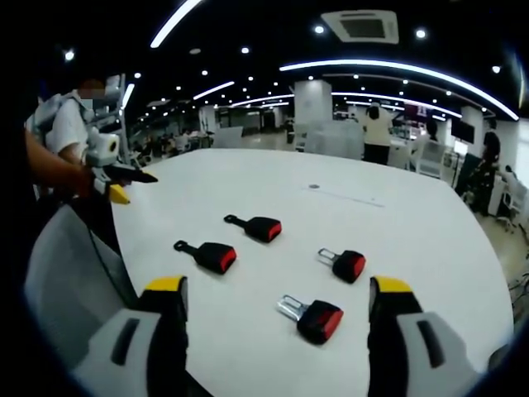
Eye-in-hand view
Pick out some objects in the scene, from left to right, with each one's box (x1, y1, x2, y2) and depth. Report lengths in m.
1. black red seat belt buckle: [174, 241, 236, 275]; 0.271 m
2. gray chair: [174, 135, 189, 153]; 5.222 m
3. gray chair: [212, 127, 243, 148]; 1.676 m
4. black red seat belt buckle: [224, 214, 282, 243]; 0.341 m
5. black red seat belt buckle: [278, 295, 344, 345]; 0.164 m
6. gray chair: [305, 121, 348, 158]; 1.227 m
7. black red seat belt buckle: [318, 248, 366, 284]; 0.241 m
8. gray chair: [345, 120, 365, 160]; 1.115 m

